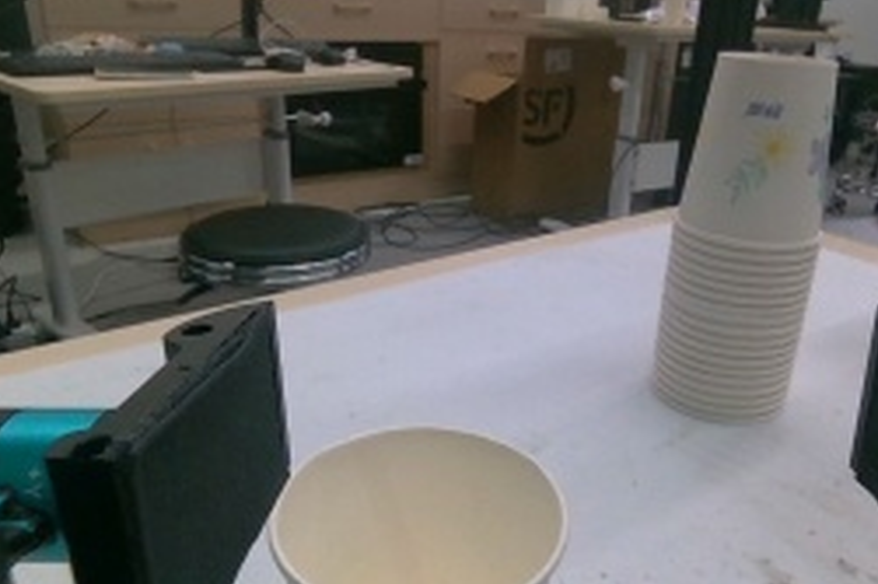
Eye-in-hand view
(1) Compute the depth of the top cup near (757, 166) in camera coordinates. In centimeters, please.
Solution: Approx. 34 cm
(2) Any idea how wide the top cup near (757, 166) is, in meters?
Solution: Approx. 0.06 m
